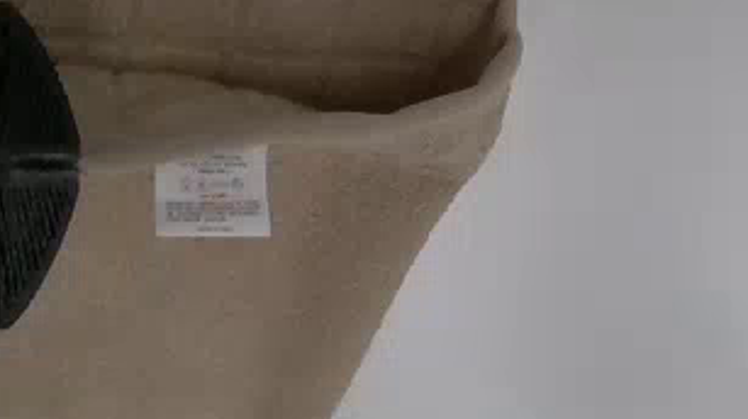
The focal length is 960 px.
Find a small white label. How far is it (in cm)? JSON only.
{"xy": [213, 191], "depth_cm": 31.3}
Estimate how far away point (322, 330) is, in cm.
38.0
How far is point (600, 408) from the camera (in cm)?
54.8
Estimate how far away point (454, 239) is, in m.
0.385
